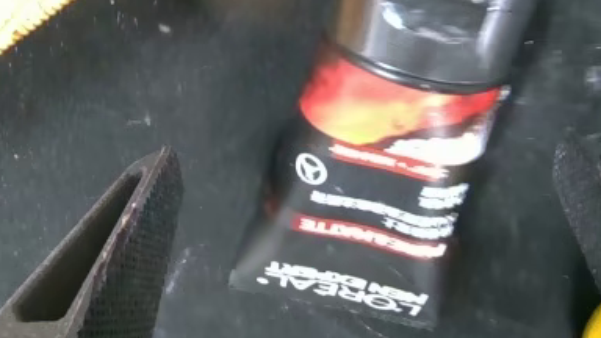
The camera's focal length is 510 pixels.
**How far away does the spot at (581, 7) sit from the point where this was shot in millimetres?**
146

**camera to the black squeeze tube located at (393, 151) distance pls
(Unit: millimetres)**
126

**At what distance from the camera does the spot at (417, 158) appear in millimetres?**
126

**What's the camera's distance to the spot at (370, 185) in millimetres?**
135

**How far from the spot at (63, 218) is the black squeeze tube located at (393, 151) in millimetres?**
126

**distance camera the spot at (238, 82)
(Unit: millimetres)**
163

**I want to know how far the spot at (226, 260) is from the camera. (Unit: millimetres)**
183

